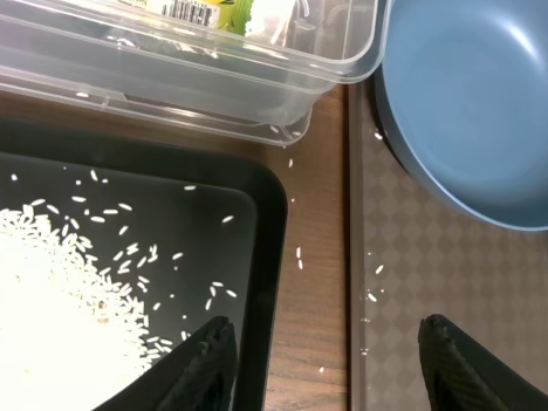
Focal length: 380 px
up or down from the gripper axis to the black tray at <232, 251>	down
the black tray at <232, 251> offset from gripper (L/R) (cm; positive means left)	5.5
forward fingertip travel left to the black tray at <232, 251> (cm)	12.3
